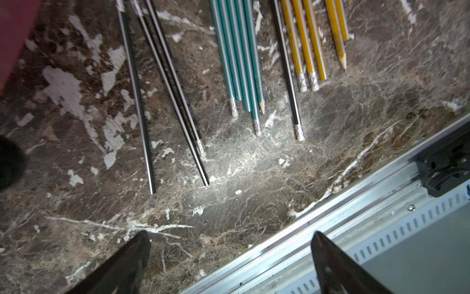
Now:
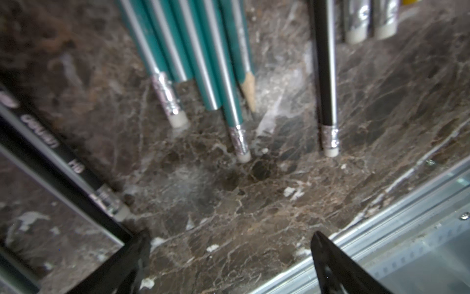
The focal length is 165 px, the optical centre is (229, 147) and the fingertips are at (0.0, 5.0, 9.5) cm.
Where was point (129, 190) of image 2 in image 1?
[208, 145]
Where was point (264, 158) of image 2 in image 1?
[268, 139]
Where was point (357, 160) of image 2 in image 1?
[318, 148]
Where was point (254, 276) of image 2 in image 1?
[261, 227]
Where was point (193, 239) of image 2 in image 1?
[229, 182]
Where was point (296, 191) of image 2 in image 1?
[285, 162]
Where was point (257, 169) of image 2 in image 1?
[265, 144]
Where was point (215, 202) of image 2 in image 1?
[243, 159]
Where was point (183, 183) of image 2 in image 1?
[231, 145]
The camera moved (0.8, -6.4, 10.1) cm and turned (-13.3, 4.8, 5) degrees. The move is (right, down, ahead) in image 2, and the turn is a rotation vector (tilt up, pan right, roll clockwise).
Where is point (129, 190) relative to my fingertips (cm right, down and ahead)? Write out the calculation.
Same point in image 1: (208, 145)
Lens distortion: small
Without the rotation = (208, 145) rotated by (13.3, -4.8, -5) degrees = (191, 108)
Shift in y = 108 - 190 = -82 px
Pixels from centre = 108 - 147 = -39 px
Depth = (focal length × move down - pixels from centre × move ahead) / shift = (165 × (-6.4) - (-39) × 10.1) / (-82) = (-1056 - (-393.9)) / (-82) = -662.1 / (-82) = 8.1 cm
Right of the camera = (x - centre x) × depth / focal length = (129 - 229) × 8.1 / 165 = -4.9 cm
Down from the camera = (y - centre y) × depth / focal length = (190 - 147) × 8.1 / 165 = 2.1 cm
From the fingertips = (right, down, depth) - fingertips = (-4.9, 2.1, 8.1) - (0.0, 5.0, 9.5) = (-4.9, -2.9, -1.4) cm
Between the fingers? no
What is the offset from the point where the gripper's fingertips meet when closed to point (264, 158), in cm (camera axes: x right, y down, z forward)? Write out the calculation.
Same point in image 1: (268, 139)
Lens distortion: small
Without the rotation = (268, 139) rotated by (13.3, -4.8, -5) degrees = (252, 97)
Shift in y = 97 - 158 = -61 px
Pixels from centre = 97 - 147 = -50 px
Depth = (focal length × move down - pixels from centre × move ahead) / shift = (165 × (-6.4) - (-50) × 10.1) / (-61) = (-1056 - (-505)) / (-61) = -551 / (-61) = 9.0 cm
Right of the camera = (x - centre x) × depth / focal length = (264 - 229) × 9.0 / 165 = 1.9 cm
Down from the camera = (y - centre y) × depth / focal length = (158 - 147) × 9.0 / 165 = 0.6 cm
From the fingertips = (right, down, depth) - fingertips = (1.9, 0.6, 9.0) - (0.0, 5.0, 9.5) = (1.9, -4.4, -0.5) cm
Between the fingers? no
